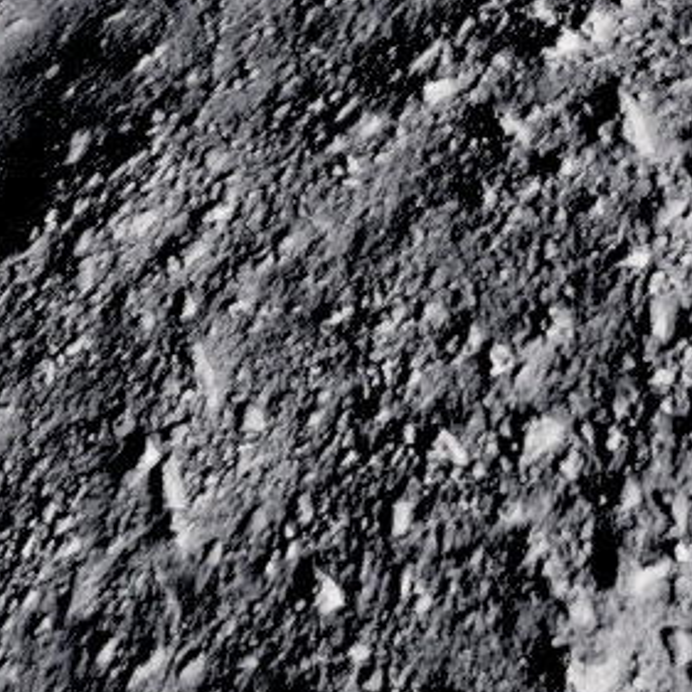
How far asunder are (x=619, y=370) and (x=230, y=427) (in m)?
0.66

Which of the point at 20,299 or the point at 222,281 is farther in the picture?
the point at 20,299

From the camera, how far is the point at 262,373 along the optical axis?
1446mm

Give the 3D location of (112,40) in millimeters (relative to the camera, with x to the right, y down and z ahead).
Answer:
(-691, -910, 2235)

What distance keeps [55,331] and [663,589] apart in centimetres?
122

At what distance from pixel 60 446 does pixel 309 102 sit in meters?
0.94

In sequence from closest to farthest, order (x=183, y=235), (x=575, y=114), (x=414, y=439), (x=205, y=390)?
(x=414, y=439), (x=205, y=390), (x=575, y=114), (x=183, y=235)

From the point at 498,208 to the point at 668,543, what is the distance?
2.20ft

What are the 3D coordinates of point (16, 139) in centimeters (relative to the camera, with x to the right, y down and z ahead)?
(-89, -57, 209)

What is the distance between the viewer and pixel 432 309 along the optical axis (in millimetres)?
1412

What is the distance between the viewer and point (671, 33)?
160 centimetres

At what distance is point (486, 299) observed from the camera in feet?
4.56

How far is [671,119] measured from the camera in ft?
4.86

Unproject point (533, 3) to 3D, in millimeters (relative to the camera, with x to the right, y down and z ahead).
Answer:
(450, -826, 1784)

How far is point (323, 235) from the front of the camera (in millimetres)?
1582

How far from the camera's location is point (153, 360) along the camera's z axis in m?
1.54

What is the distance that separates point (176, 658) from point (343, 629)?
254mm

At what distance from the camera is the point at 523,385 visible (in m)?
1.28

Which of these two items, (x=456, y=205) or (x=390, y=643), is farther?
(x=456, y=205)

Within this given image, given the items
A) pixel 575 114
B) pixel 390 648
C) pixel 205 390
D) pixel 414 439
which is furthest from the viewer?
pixel 575 114

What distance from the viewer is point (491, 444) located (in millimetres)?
1250

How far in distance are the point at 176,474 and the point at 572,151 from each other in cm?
96

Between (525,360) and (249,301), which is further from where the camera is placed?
(249,301)
